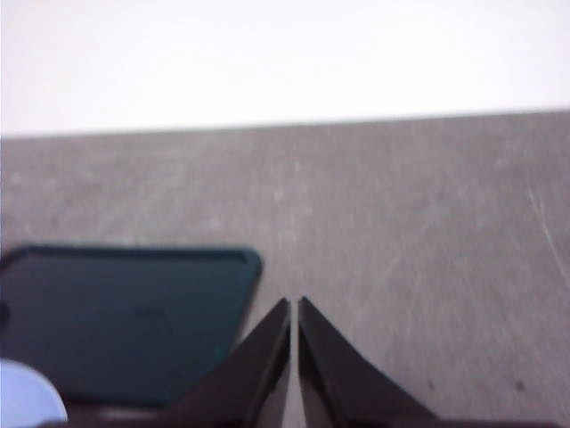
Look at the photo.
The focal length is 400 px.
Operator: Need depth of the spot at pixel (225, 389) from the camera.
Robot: about 3 inches
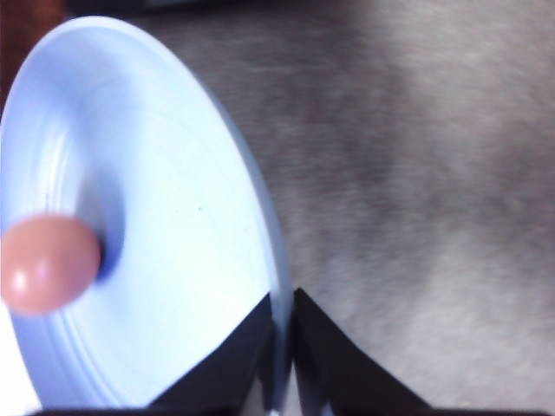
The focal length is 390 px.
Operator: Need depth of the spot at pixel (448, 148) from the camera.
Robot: about 6 inches
